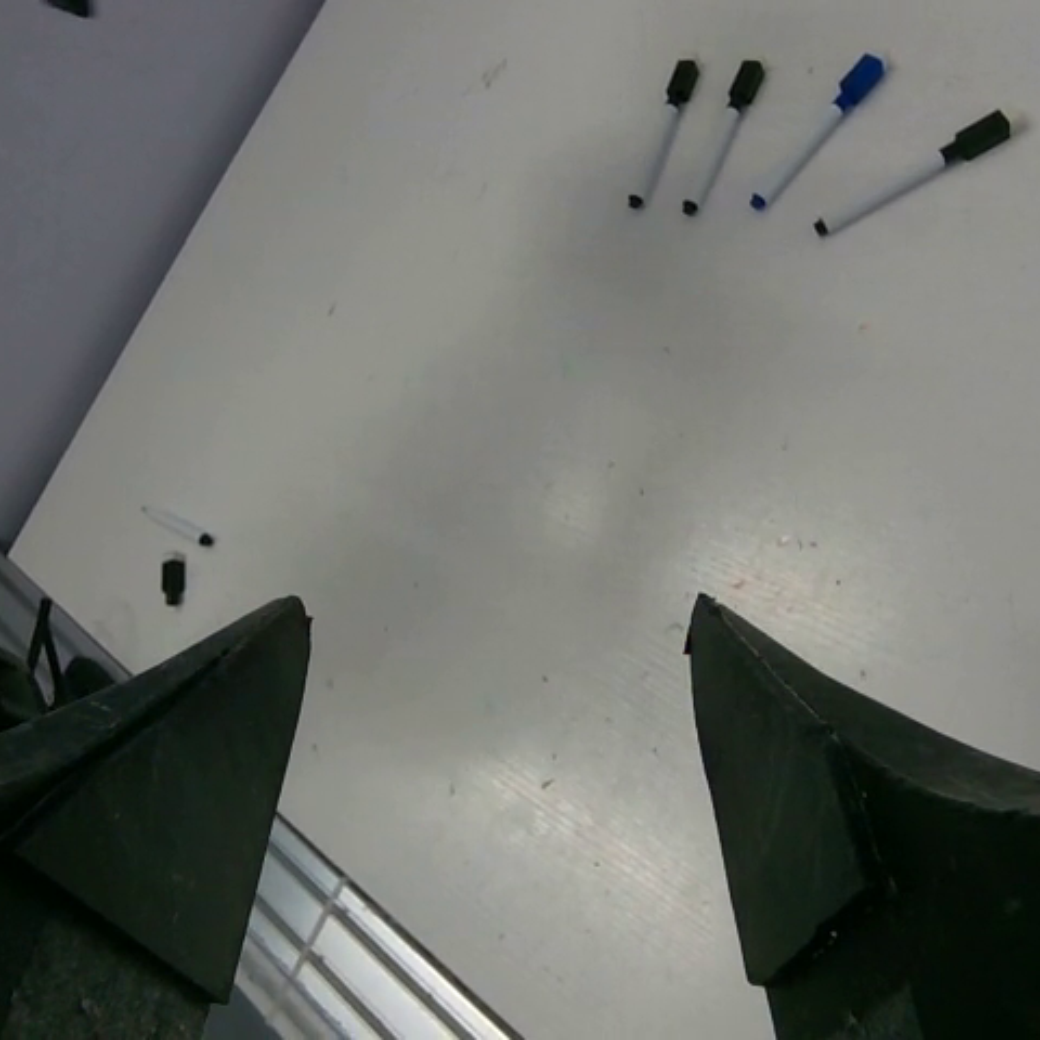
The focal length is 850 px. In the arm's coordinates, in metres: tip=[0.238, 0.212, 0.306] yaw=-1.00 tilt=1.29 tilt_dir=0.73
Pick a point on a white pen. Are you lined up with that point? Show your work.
White pen: pixel (991, 131)
Spot straight below the gripper: (822, 762)
Offset right in the picture: about 0.126 m
Offset up in the picture: about 0.310 m
Picture right, in the arm's axes = (cos(yaw), sin(yaw)) = (cos(-1.00), sin(-1.00)) = (0.540, -0.841)
Picture up, in the arm's axes = (-sin(yaw), cos(yaw)) = (0.841, 0.540)
Move = offset right * picture right + offset up * picture up = 0.126 * (0.540, -0.841) + 0.310 * (0.841, 0.540) = (0.329, 0.061) m
Target = tip + move = (0.238, 0.212) + (0.329, 0.061) = (0.567, 0.273) m
Length of the move = sqrt(0.329^2 + 0.061^2) = 0.335 m
Lined up (within 0.02 m)? 0.335 >= 0.02, so no
